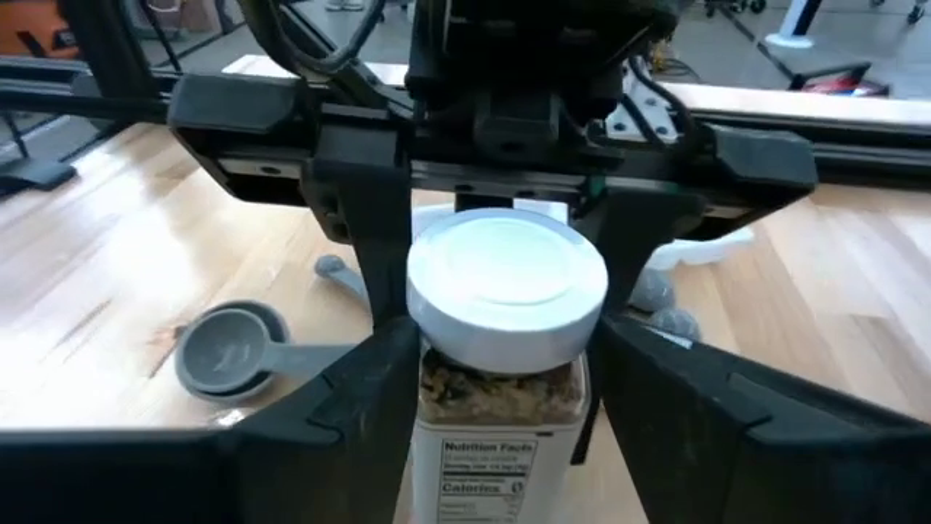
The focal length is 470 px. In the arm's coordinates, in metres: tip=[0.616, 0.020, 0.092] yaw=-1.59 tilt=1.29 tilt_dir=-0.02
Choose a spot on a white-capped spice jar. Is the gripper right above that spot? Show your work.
White-capped spice jar: at (506, 291)
Spot straight below the gripper: (509, 339)
Gap right in the picture ≈ -0.002 m
Gap up in the picture ≈ -0.002 m
Picture right, in the arm's axes = (cos(yaw), sin(yaw)) = (cos(-1.59), sin(-1.59)) = (-0.019, -1.000)
Picture up, in the arm's axes = (-sin(yaw), cos(yaw)) = (1.000, -0.019)
Move = gap right × picture right + gap up × picture up = -0.002 × (-0.019, -1.000) + (-0.002) × (1.000, -0.019) = (-0.002, 0.002) m
New position = tip + move = (0.616, 0.020) + (-0.002, 0.002) = (0.614, 0.022) m
Length of the move = √((-0.002)² + 0.002²) = 0.003 m
Lined up (within 0.02 m)? 0.003 < 0.02, so yes
